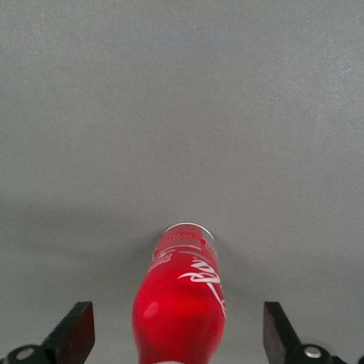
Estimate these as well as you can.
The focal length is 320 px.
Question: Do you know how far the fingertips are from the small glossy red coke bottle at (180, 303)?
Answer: 0.006m

